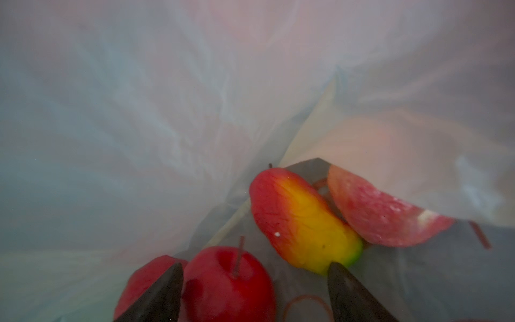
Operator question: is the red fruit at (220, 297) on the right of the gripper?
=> no
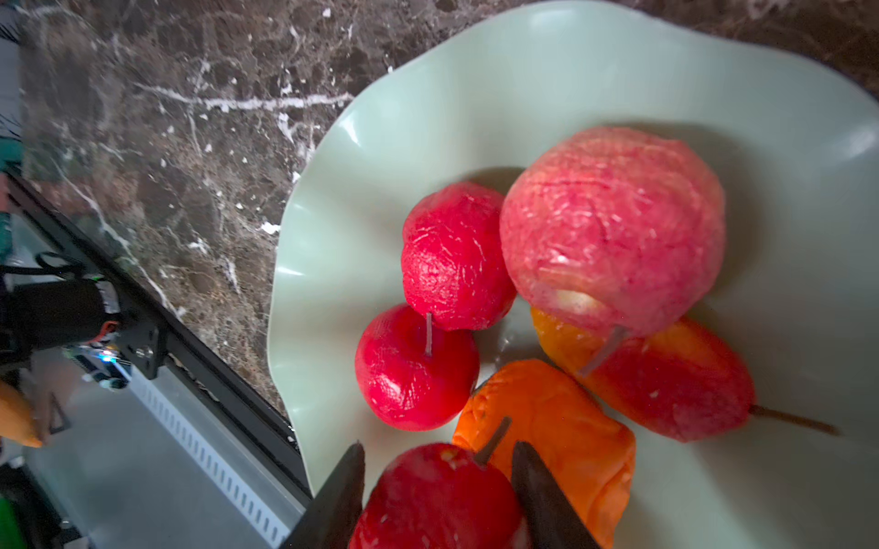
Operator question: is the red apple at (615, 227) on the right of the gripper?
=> yes
